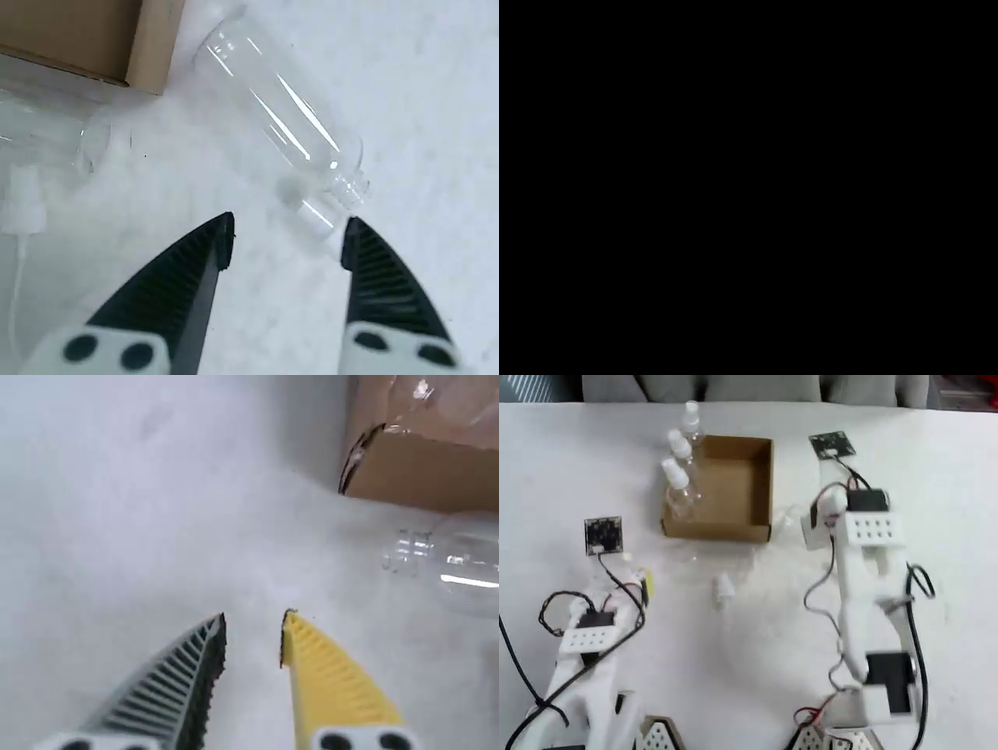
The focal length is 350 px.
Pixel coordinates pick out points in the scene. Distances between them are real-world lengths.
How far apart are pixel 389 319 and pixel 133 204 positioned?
16.7cm

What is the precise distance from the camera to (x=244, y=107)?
20.2 centimetres

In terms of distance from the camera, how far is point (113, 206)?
0.693 ft

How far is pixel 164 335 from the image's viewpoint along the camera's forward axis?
0.082 meters

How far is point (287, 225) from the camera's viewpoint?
0.215 meters

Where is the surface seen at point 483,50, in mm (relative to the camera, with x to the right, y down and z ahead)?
(127, -77, 199)

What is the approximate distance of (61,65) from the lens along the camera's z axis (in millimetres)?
157

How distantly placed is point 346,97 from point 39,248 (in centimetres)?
20.5

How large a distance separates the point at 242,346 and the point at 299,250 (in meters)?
0.076

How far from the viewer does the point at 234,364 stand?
0.235m

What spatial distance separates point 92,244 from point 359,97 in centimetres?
18.1

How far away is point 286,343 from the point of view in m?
0.233

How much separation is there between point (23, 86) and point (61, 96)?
0.021 metres

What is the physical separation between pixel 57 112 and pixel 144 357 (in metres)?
0.173

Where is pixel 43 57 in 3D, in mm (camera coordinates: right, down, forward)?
(-94, -57, 154)

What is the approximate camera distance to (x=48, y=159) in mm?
205

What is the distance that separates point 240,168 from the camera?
208 millimetres

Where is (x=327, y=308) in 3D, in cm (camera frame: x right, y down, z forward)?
(4.5, 7.8, 22.8)
